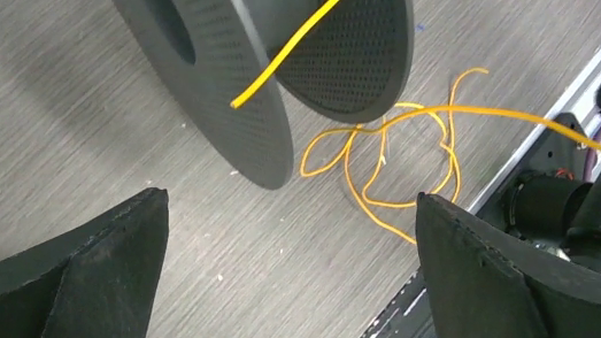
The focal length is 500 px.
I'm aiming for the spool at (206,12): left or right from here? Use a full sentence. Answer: Relative to the end effector, the spool at (206,12) falls on the left.
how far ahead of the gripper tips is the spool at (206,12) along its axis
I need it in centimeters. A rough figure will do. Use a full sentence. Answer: The approach depth from the fingertips to the spool at (206,12) is about 6 cm.
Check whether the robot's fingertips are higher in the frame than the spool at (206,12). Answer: No.
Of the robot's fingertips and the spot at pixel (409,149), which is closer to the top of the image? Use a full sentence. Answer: The spot at pixel (409,149) is nearer the top of the image than the robot's fingertips.
